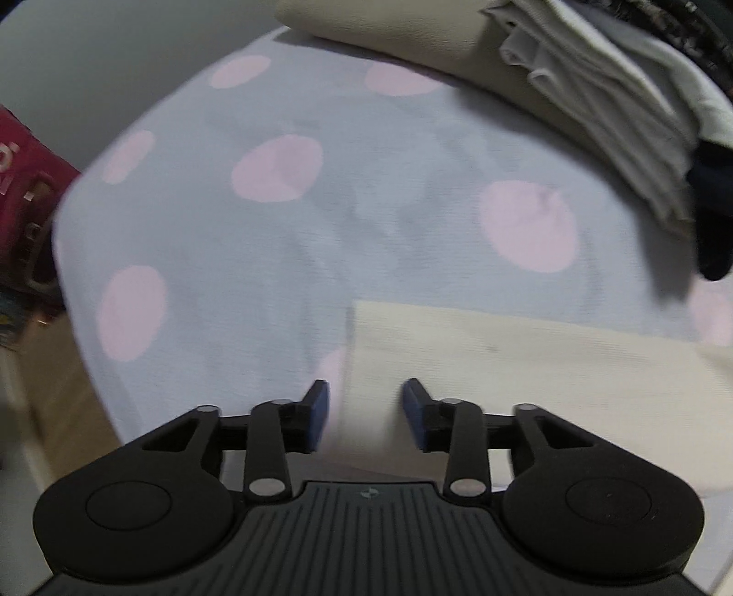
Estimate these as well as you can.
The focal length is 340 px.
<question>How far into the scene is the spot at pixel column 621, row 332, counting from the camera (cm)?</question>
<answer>16.8 centimetres</answer>
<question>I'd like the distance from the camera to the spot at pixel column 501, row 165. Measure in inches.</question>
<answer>8.3 inches</answer>
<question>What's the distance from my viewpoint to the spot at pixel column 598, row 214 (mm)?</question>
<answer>194 millimetres</answer>
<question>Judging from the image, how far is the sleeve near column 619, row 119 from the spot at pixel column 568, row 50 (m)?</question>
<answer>0.060 metres</answer>
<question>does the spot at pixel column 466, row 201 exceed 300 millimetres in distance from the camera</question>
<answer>No</answer>
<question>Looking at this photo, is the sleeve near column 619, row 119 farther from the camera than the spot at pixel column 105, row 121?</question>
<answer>No</answer>
